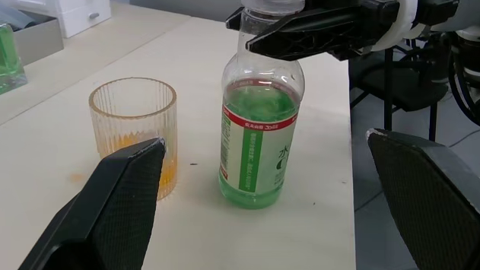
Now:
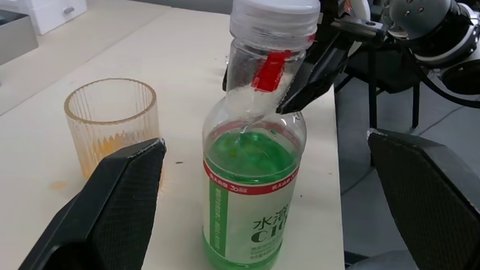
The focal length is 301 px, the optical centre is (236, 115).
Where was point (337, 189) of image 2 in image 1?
[350, 198]
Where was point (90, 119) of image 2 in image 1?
[112, 114]
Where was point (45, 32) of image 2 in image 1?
[71, 35]
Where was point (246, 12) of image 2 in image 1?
moved
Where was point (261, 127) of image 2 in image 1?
moved
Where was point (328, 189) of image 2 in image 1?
[341, 198]
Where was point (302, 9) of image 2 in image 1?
moved
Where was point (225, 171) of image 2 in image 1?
moved
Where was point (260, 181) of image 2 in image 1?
moved
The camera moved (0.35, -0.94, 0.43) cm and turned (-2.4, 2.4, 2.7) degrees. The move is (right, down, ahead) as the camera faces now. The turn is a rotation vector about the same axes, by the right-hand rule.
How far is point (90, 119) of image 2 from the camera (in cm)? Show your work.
In image 1: (112, 114)
Lens distortion: small
Corrected for the turn = (112, 114) rotated by (2.4, -2.4, -2.7) degrees = (97, 108)
Parallax in y = 108 − 119 = -11 px
Pixels from centre = 108 − 115 = -7 px
Depth = (focal length × move down − pixels from centre × move ahead) ÷ parallax = (301 × (-0.94) − (-7) × 0.43) ÷ (-11) = (-282.94 − (-3.01)) ÷ (-11) = -279.93 ÷ (-11) = 25.4 cm
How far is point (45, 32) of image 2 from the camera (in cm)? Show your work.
In image 1: (71, 35)
Lens distortion: small
Corrected for the turn = (71, 35) rotated by (2.4, -2.4, -2.7) degrees = (48, 28)
Parallax in y = 28 − 32 = -4 px, too small to triangulate
Depth by eye ≈ 54.5 cm
